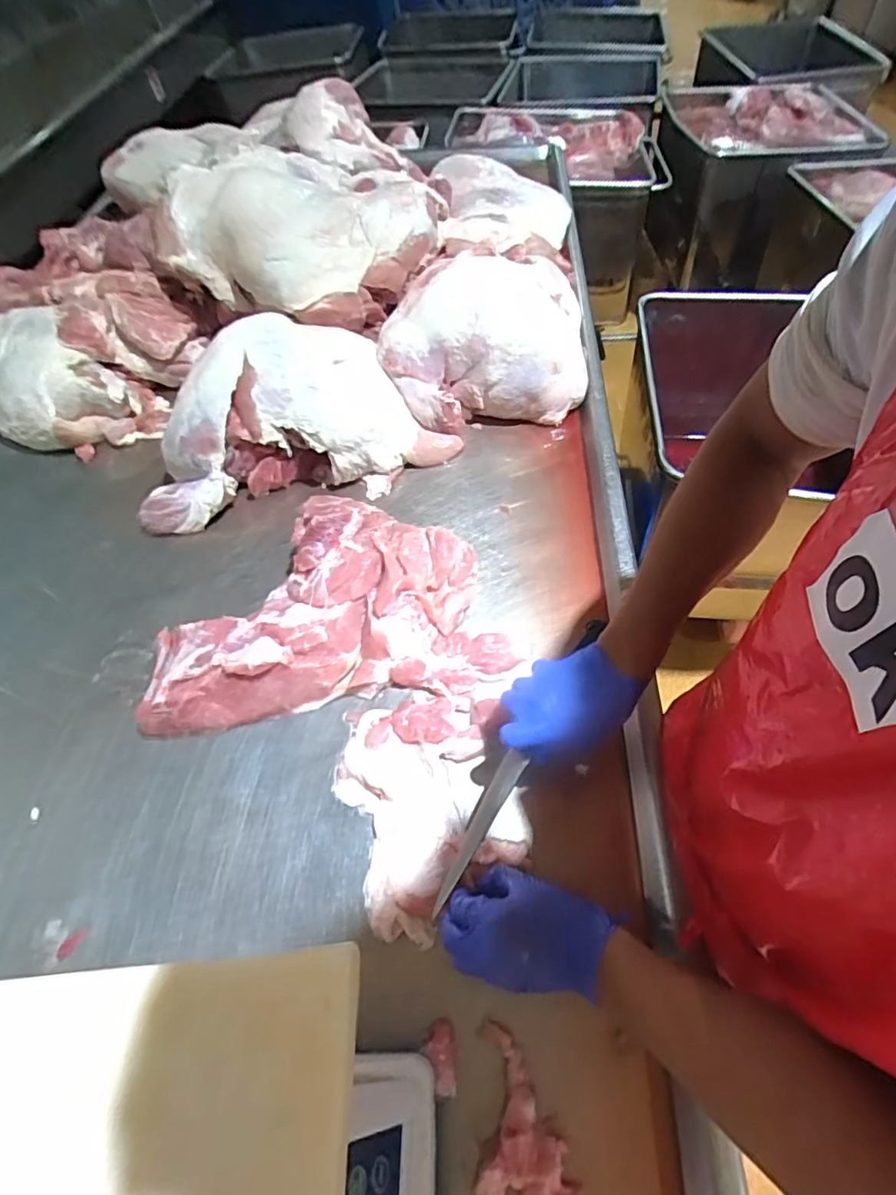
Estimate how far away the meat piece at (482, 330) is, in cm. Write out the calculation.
Opposite edges: (377, 341), (582, 341)
True size ≈ 32.5 cm
Apparent size = 582 − 377 = 205 px
Focal length ≈ 540 px
Depth = focal length × true size ÷ apparent size = 540 × 32.5 ÷ 205 = 85.6 cm
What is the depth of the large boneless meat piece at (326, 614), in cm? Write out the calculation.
Opposite edges: (153, 672), (523, 660)
True size ≈ 43.9 cm
Apparent size = √((523 − 153)² + (672 − 660)²) = 370 px
Depth = focal length × true size ÷ apparent size = 540 × 43.9 ÷ 370 = 64.1 cm
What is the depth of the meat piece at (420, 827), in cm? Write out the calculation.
Opposite edges: (390, 709), (390, 942)
True size ≈ 23.2 cm
Apparent size = 942 − 709 = 233 px
Depth = focal length × true size ÷ apparent size = 540 × 23.2 ÷ 233 = 53.8 cm
